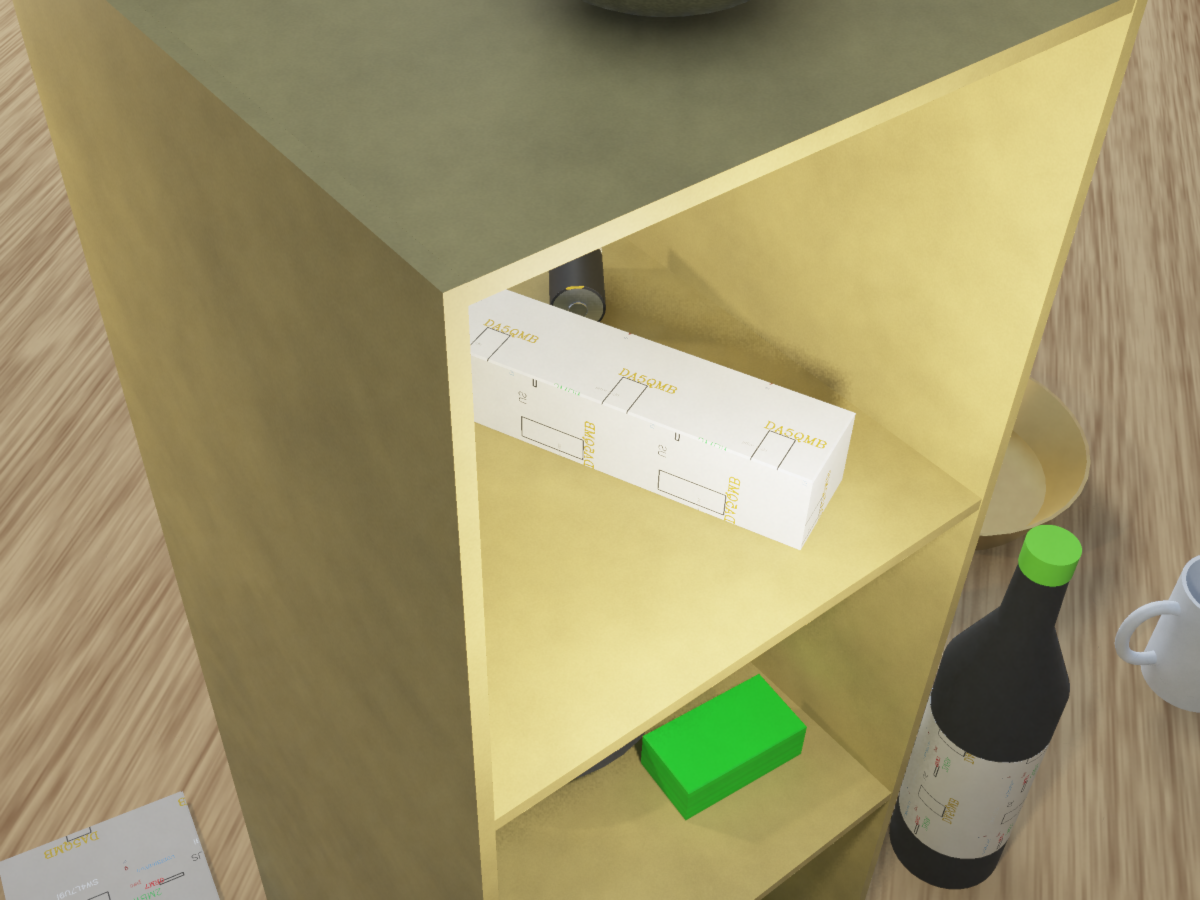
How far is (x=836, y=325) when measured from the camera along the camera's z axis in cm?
59.5

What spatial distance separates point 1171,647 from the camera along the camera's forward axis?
101.7 cm

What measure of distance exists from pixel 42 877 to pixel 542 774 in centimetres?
57.9

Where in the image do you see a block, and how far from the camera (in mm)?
[722, 746], 706 mm

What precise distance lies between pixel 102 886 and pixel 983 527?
0.74 meters

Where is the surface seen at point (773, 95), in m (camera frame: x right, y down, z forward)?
(0.046, -0.094, 0.366)

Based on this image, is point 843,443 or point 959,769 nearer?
point 843,443

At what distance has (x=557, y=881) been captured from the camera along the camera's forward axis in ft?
2.22

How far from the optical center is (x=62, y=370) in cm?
129.0

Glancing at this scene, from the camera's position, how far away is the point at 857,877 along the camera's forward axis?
30.90 inches

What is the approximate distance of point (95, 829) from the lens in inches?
36.44

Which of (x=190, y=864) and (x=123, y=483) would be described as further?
(x=123, y=483)

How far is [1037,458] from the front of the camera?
4.034 feet

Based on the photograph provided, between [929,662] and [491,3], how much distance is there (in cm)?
38.3

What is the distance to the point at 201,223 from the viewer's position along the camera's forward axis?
1.351 ft

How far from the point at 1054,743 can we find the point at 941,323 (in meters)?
0.58

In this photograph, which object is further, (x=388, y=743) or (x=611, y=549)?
(x=611, y=549)

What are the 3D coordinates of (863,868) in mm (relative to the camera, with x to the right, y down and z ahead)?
(149, 236, 775)

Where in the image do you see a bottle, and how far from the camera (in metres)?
(987, 724), 0.803 metres
